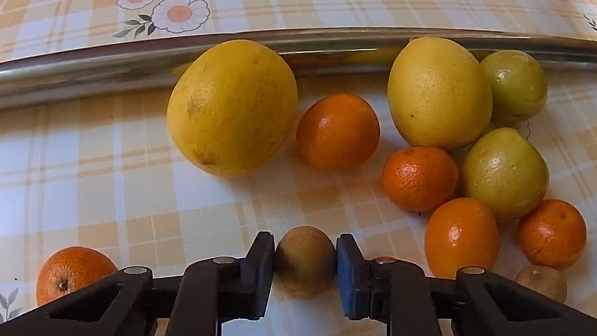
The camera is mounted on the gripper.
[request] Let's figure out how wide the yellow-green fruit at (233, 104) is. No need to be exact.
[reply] 6 cm.
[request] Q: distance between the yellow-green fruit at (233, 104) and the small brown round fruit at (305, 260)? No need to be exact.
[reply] 6 cm.
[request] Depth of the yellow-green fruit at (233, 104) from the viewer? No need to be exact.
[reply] 15 cm.
